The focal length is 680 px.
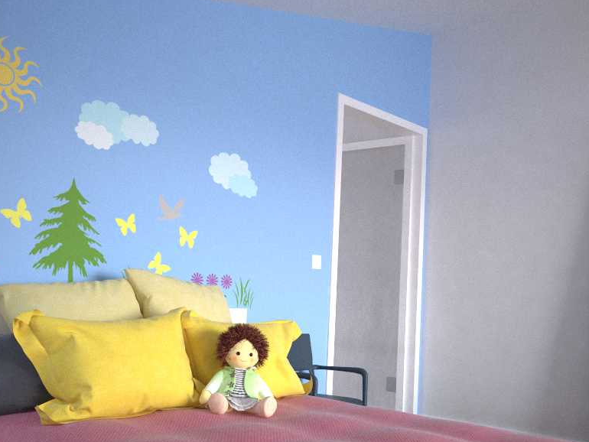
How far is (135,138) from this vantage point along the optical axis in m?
3.08

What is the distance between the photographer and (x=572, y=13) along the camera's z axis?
14.3ft

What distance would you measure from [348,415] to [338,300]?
9.12 feet

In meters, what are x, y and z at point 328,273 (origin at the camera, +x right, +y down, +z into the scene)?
(0.20, 0.32, 4.06)

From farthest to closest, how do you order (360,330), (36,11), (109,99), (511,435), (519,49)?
(360,330) → (519,49) → (109,99) → (36,11) → (511,435)

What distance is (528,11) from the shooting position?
4.57 m

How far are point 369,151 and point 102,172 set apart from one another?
2.63 metres

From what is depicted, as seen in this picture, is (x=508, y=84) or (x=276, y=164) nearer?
(x=276, y=164)

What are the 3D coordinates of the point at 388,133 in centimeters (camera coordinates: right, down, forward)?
(71, -66, 521)

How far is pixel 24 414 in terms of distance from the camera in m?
2.15

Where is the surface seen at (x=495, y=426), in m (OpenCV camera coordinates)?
(1.32, 1.35, 4.36)

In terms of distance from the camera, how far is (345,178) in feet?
17.2

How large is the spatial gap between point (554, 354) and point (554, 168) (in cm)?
117

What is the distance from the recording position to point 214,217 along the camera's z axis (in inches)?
134

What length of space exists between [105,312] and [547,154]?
3.06 metres

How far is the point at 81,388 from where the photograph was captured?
2.10m

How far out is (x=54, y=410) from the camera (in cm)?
207

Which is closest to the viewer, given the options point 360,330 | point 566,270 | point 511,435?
point 511,435

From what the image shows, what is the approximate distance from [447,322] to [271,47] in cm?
223

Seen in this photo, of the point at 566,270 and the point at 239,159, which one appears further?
the point at 566,270

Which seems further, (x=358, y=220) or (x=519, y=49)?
(x=358, y=220)

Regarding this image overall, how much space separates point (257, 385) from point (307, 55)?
2222 mm

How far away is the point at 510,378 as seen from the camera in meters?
4.34
